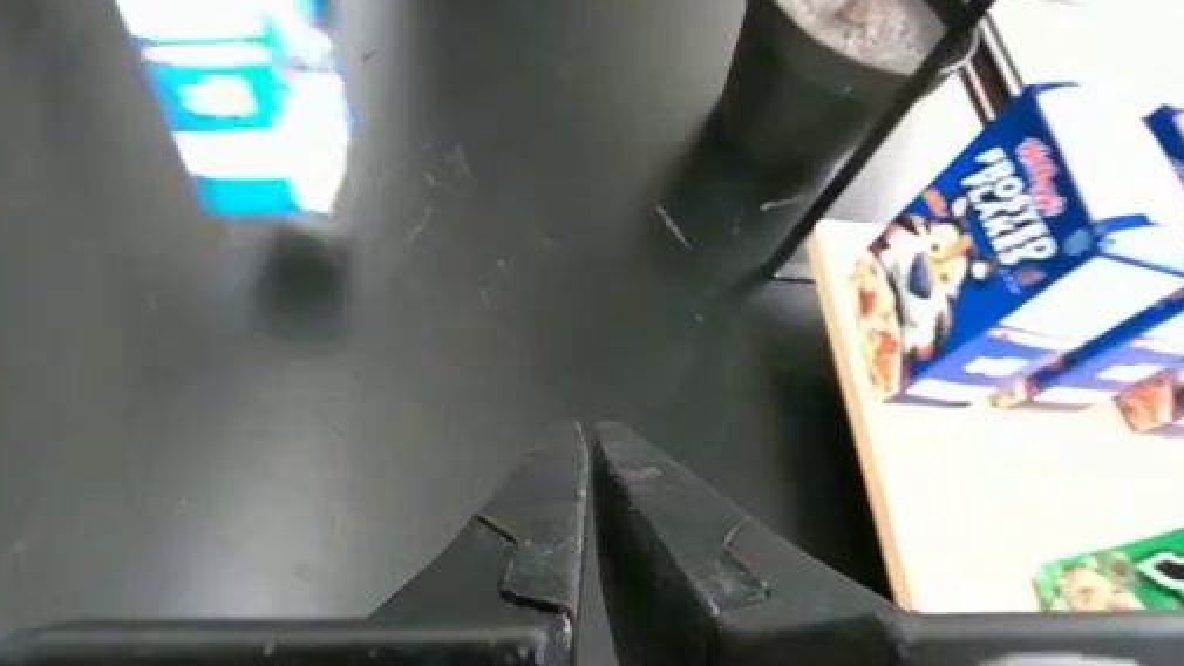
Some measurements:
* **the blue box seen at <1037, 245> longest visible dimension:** 13 centimeters
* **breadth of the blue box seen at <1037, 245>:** 8 centimeters
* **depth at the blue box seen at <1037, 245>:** 25 centimeters
